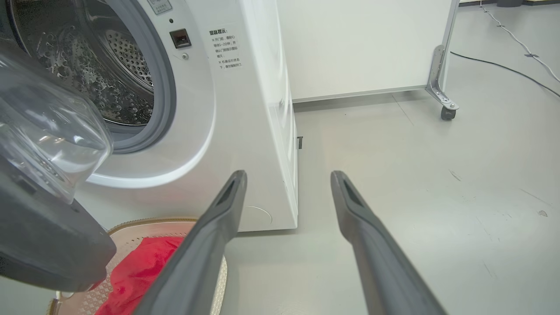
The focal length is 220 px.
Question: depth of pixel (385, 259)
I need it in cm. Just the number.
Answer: 6.5

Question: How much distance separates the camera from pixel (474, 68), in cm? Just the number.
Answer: 107.9

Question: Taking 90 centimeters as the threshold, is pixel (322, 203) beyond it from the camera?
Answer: nope

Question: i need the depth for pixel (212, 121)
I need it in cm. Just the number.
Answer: 34.0

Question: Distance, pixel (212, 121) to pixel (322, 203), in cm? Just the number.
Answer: 39.4

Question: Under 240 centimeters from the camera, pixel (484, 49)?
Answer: yep

